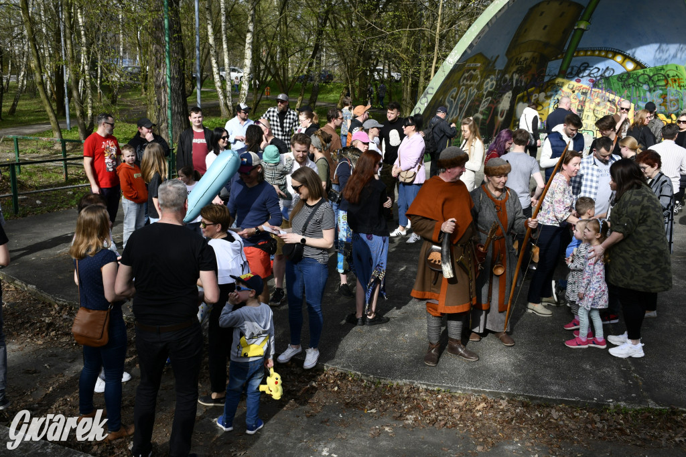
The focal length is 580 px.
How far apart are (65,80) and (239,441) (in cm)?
2065

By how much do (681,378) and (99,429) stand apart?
4.86 m

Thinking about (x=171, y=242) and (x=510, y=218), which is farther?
(x=510, y=218)

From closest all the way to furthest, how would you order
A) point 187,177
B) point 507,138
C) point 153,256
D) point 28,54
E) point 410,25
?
point 153,256
point 187,177
point 507,138
point 410,25
point 28,54

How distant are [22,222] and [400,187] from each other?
673 cm

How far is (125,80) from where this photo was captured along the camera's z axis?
17.4 meters

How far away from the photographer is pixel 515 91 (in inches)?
645

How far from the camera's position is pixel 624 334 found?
18.4ft

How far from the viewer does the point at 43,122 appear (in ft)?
89.9

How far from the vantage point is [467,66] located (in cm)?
1348

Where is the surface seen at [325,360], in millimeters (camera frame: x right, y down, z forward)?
(-165, 1227, 5383)

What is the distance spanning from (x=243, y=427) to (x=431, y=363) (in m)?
1.78

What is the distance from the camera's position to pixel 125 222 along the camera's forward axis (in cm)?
740

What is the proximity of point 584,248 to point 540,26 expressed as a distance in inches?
460

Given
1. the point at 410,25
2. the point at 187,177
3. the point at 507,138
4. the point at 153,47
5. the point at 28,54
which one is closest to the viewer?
the point at 187,177

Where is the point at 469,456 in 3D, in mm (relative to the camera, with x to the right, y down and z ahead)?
(888, 1604, 4062)

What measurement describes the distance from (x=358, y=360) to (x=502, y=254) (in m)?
1.67

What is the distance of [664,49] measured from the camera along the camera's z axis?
15.8m

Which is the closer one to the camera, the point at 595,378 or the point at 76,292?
the point at 595,378

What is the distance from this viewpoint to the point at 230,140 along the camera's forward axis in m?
9.05

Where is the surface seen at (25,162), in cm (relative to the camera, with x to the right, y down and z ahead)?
(-562, -117, 1022)

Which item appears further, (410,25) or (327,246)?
(410,25)

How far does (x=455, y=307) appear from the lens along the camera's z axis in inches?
200
